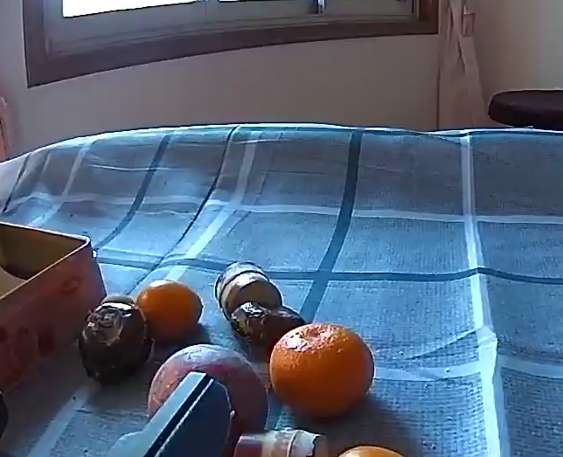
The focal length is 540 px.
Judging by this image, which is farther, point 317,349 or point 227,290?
point 227,290

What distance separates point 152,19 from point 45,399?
1396 mm

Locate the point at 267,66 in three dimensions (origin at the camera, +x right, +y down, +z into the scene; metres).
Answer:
(-0.063, -0.530, 1.739)

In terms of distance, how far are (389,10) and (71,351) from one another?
7.221 ft

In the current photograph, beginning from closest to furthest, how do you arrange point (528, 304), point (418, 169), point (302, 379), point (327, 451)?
1. point (327, 451)
2. point (302, 379)
3. point (528, 304)
4. point (418, 169)

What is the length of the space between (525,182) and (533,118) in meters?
1.649

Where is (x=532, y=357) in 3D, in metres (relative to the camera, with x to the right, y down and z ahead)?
(0.126, 0.068, 0.248)

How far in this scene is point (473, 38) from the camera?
2323mm

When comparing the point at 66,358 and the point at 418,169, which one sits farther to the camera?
the point at 418,169

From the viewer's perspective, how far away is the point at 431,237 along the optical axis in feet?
1.344

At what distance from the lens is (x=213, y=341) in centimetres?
30.8

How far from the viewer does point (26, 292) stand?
11.42 inches

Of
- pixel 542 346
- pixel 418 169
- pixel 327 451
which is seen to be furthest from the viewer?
pixel 418 169

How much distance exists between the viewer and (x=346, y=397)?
0.738 ft

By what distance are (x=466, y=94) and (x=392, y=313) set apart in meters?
2.290

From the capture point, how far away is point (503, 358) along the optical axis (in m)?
0.245

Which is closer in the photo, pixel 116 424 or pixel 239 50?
pixel 116 424

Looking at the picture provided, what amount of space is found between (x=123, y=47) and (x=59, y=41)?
0.624ft

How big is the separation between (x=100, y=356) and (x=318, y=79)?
1.760m

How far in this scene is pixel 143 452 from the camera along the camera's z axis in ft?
0.293

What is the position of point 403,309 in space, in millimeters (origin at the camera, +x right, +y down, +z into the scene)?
(72, 49, 315)

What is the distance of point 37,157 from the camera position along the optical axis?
61.8 centimetres

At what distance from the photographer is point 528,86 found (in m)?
2.361
